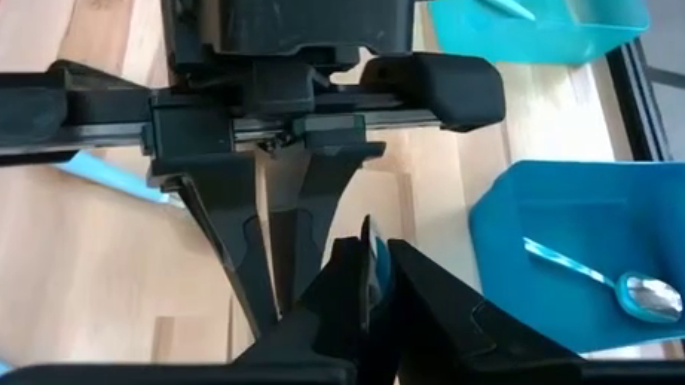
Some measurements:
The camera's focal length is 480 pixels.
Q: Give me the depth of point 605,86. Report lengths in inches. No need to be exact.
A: About 19 in from the camera.
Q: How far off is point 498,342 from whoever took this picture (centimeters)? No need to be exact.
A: Depth: 6 cm.
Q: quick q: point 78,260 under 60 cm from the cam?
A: Yes
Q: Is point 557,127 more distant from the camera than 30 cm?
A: Yes
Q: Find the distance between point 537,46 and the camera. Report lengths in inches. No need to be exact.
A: Somewhere near 17 in.
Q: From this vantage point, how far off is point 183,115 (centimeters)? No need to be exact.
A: Roughly 15 cm.
